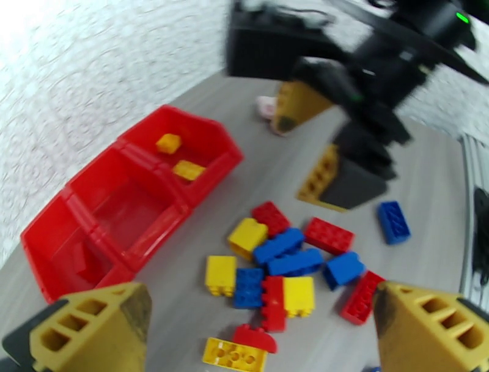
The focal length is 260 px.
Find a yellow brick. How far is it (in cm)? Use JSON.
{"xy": [250, 233], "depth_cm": 31.2}
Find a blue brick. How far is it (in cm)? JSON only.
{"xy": [396, 231], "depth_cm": 31.2}
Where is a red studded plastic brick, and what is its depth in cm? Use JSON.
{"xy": [324, 235], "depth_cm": 31.6}
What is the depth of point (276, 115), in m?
0.239
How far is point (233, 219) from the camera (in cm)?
36.3
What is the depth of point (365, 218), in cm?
35.2
